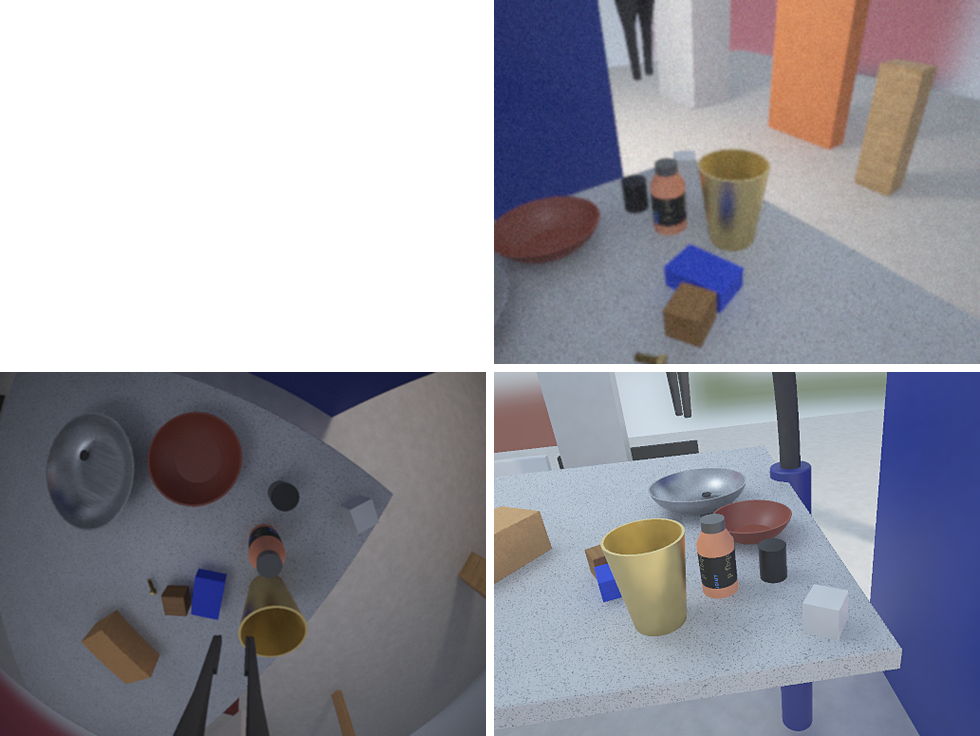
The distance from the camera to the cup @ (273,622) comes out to 35.2 cm.
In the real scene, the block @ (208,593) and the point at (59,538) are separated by 32.9 cm, point to point.
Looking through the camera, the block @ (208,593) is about 35.5 cm away.
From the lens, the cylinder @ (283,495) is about 27.9 cm away.
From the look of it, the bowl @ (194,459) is 30.4 cm from the camera.
